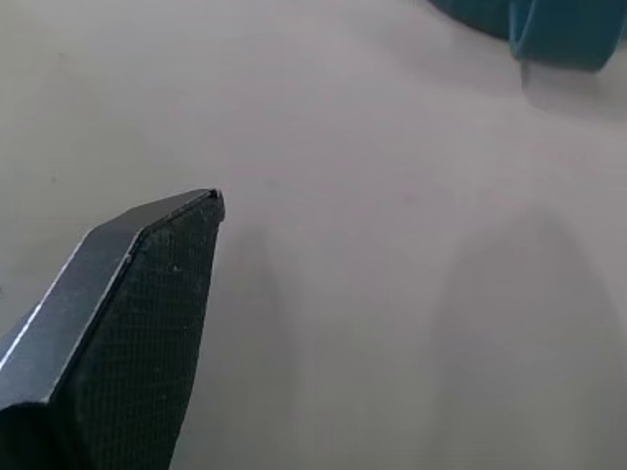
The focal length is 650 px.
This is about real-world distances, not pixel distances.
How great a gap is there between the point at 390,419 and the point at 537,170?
0.06 metres

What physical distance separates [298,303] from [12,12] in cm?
10.3

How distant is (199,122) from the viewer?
13.3 cm

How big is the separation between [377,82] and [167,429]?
0.09 meters

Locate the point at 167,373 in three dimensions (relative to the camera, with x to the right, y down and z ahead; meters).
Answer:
(-0.017, 0.016, 0.080)

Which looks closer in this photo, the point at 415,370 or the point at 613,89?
the point at 415,370

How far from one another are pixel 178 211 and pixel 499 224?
6.2 centimetres

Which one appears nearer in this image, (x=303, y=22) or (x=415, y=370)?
(x=415, y=370)

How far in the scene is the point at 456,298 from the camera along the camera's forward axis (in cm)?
11.1

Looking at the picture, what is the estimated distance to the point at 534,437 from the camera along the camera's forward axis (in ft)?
0.32

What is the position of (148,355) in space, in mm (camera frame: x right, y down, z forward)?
(-18, 13, 76)

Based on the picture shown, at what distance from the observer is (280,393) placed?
100mm

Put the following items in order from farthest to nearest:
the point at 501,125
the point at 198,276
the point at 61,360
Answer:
1. the point at 501,125
2. the point at 198,276
3. the point at 61,360

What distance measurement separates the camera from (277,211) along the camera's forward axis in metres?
0.12

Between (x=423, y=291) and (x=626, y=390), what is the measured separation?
3.6 centimetres

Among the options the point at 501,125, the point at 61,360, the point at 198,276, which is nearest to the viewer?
the point at 61,360

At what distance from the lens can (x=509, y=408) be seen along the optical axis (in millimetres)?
101

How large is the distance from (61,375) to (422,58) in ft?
0.37

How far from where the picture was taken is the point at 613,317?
0.11m

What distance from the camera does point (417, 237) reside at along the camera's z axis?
0.12 m

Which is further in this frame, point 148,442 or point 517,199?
point 517,199

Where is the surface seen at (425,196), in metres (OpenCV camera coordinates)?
(0.022, -0.007, 0.124)

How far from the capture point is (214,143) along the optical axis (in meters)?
0.13
